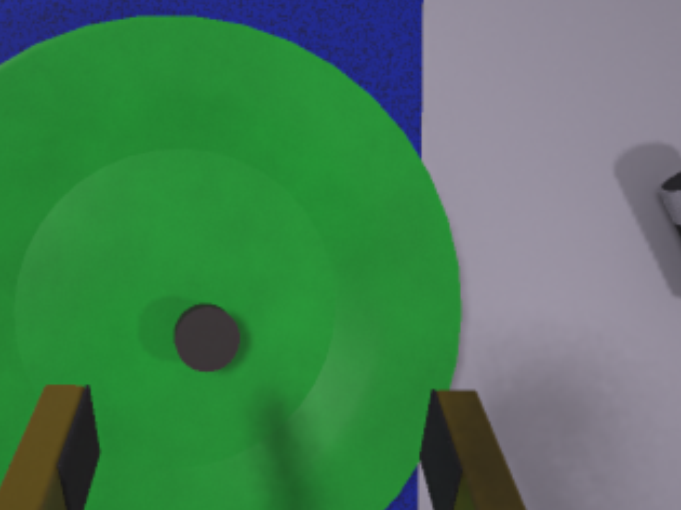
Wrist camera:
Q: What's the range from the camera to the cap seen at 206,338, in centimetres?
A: Close to 23.6 centimetres.
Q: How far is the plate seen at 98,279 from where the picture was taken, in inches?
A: 9.2 inches from the camera.
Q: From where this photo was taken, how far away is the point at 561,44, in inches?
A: I'd estimate 11.8 inches.
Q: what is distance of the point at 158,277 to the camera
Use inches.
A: Its depth is about 9.5 inches.
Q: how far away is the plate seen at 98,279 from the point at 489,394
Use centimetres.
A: Close to 17.9 centimetres.
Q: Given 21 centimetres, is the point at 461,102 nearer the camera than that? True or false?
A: False
